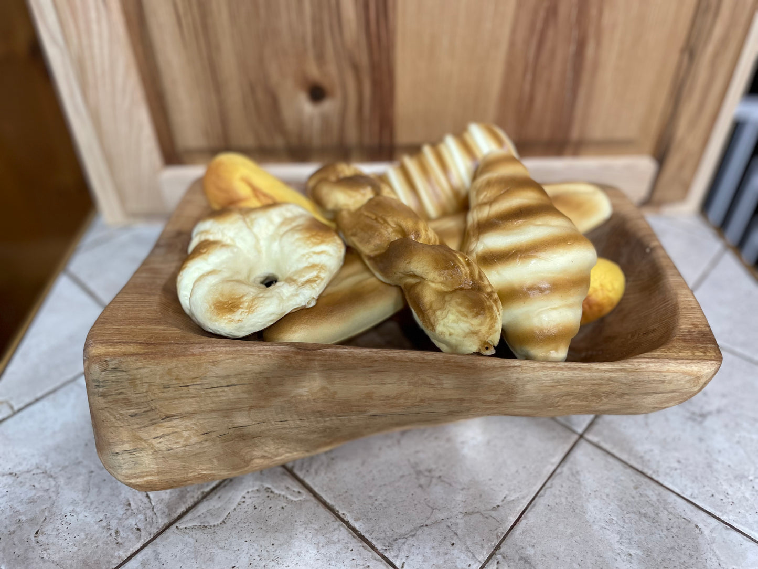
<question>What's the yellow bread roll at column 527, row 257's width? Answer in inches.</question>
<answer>Approximately 2.5 inches.</answer>
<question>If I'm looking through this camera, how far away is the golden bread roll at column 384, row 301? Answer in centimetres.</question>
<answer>Approximately 37.8 centimetres.</answer>
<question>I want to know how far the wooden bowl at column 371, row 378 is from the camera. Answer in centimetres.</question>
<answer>Approximately 32.6 centimetres.</answer>
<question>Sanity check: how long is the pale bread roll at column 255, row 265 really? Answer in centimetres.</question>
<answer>Approximately 10.4 centimetres.</answer>
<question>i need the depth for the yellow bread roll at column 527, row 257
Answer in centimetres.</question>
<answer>Approximately 35.6 centimetres.</answer>
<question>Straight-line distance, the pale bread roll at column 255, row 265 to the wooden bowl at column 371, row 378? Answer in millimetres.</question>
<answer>Approximately 113 millimetres.</answer>
